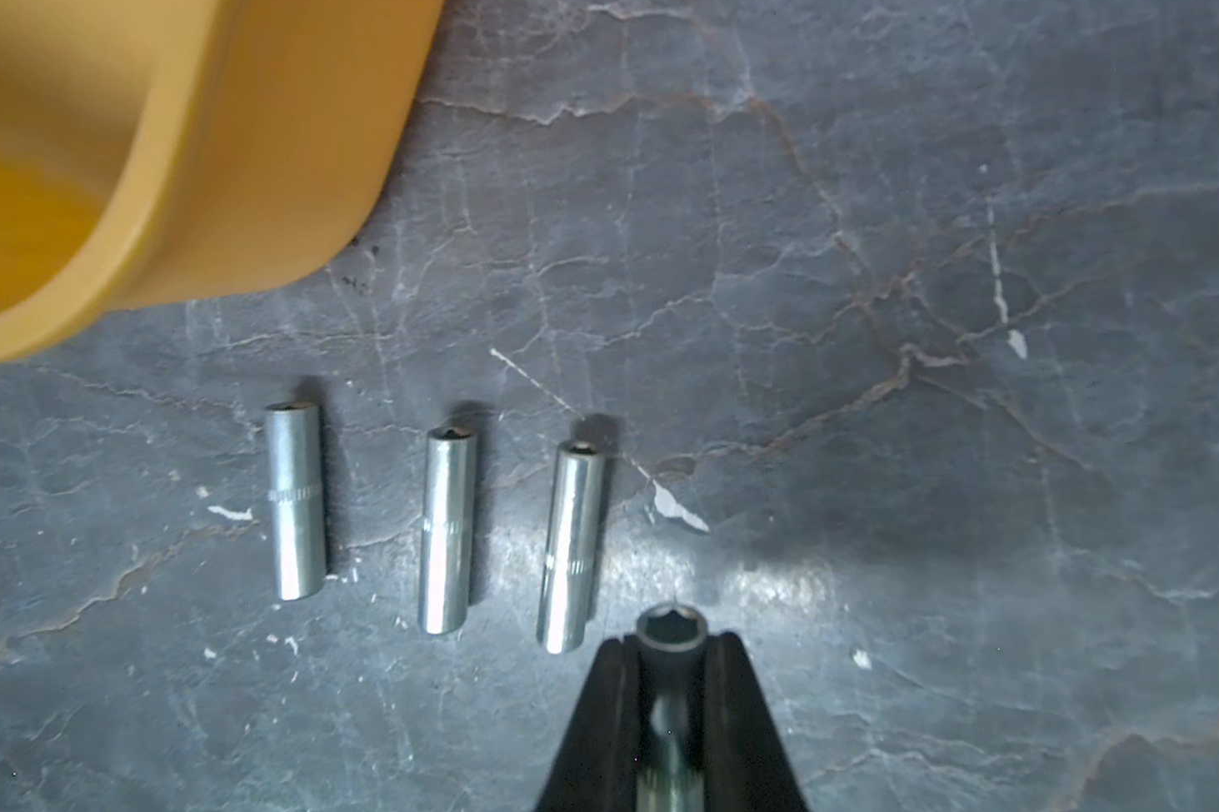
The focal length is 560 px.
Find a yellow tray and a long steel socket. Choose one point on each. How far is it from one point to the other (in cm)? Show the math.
Yellow tray: at (220, 54), depth ≈ 7.4 cm
Long steel socket: at (292, 419), depth ≈ 14.0 cm
Offset across the image ≈ 6.3 cm
Depth offset = 14.0 - 7.4 = 6.6 cm
Straight-line distance = sqrt(offset across the image^2 + depth offset^2) = sqrt(6.3^2 + 6.6^2) = 9.1 cm
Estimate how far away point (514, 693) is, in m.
0.149
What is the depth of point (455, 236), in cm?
13.8
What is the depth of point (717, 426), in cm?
13.4
